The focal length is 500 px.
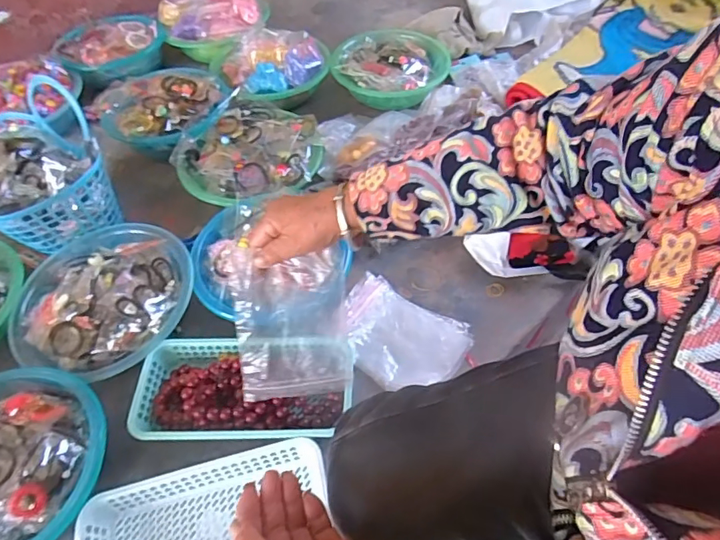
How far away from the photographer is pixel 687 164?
232mm

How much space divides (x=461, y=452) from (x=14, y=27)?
131.2 centimetres

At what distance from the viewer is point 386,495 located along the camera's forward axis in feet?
1.220

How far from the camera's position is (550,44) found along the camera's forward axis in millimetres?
994

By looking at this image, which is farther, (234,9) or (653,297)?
(234,9)

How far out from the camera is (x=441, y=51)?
1056 millimetres

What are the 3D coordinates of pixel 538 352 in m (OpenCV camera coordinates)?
(0.164, 0.076, 0.448)

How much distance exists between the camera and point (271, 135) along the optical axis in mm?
870

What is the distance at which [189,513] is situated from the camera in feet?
1.975

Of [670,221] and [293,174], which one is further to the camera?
[293,174]

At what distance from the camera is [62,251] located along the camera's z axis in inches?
29.95

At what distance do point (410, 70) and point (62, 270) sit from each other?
0.732 meters

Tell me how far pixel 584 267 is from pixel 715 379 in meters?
0.610

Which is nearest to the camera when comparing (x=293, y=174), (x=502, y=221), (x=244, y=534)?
(x=244, y=534)

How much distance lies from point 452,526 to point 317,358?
24.3 centimetres

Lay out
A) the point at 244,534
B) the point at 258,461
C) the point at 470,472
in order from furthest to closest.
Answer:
the point at 258,461 → the point at 470,472 → the point at 244,534

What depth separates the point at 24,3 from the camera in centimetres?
111.7

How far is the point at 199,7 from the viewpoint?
1126 mm

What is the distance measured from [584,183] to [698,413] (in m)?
0.219

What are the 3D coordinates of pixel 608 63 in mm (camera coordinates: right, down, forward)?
(501, -415, 964)

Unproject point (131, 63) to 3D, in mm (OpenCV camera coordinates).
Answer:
(-482, -439, 1077)

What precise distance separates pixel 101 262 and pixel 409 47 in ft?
2.426

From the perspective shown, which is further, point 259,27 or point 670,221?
point 259,27
